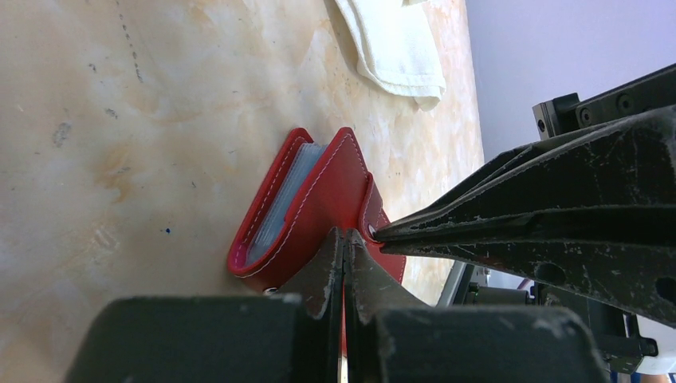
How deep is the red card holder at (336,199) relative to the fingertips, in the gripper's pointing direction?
1.2 cm.
